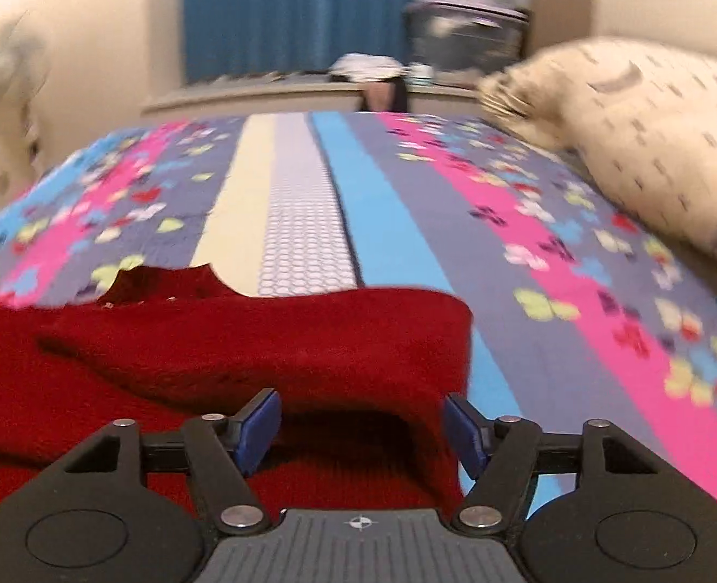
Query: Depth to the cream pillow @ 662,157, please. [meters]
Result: 0.538m
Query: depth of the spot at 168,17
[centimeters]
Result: 161.3cm
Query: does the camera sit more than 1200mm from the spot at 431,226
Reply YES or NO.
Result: NO
